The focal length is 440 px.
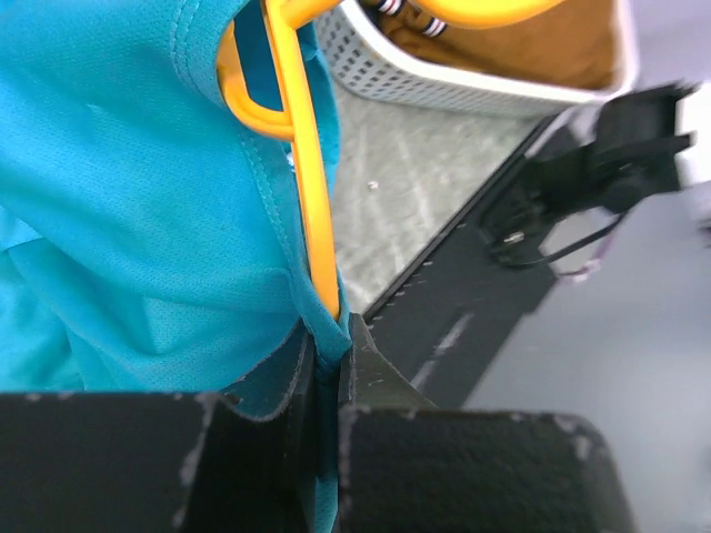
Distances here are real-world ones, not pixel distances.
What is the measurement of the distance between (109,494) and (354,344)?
0.08 m

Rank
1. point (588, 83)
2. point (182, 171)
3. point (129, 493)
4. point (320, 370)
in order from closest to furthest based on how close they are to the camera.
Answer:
point (129, 493) < point (320, 370) < point (182, 171) < point (588, 83)

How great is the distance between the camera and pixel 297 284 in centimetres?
11.5

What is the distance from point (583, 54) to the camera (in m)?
0.40

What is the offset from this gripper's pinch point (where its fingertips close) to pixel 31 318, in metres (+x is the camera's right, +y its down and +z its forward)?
(-0.167, 0.008, 0.081)

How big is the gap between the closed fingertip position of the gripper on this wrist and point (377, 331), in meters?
0.21

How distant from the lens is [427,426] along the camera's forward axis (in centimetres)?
3.2

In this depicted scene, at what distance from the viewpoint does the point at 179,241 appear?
144 millimetres

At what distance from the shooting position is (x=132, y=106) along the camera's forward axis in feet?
0.44

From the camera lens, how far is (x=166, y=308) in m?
0.16

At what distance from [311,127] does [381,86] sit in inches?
10.50

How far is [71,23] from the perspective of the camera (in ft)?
0.40

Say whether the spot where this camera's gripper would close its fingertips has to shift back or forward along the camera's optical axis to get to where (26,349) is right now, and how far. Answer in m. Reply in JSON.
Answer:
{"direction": "forward", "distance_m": 0.082}

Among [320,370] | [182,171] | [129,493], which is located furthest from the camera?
[182,171]

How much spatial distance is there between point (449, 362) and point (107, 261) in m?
0.30

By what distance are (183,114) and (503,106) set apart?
357mm

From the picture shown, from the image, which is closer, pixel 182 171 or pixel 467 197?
pixel 182 171

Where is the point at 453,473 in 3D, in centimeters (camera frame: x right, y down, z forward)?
(0.7, 1.4, 3.0)

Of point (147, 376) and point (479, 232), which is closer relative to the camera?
point (147, 376)

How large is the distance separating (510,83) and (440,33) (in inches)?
2.83

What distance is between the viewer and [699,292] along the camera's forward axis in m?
0.60

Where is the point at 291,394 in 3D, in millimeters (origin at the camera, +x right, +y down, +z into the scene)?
(-11, 22, 78)

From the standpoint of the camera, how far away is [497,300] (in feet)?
1.38

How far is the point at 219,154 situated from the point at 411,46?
0.833 ft

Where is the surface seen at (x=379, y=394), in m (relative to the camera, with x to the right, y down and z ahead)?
(0.005, 0.023, 0.079)

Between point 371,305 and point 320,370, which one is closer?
point 320,370

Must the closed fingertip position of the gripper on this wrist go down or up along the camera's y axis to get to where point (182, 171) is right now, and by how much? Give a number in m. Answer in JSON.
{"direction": "up", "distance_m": 0.050}
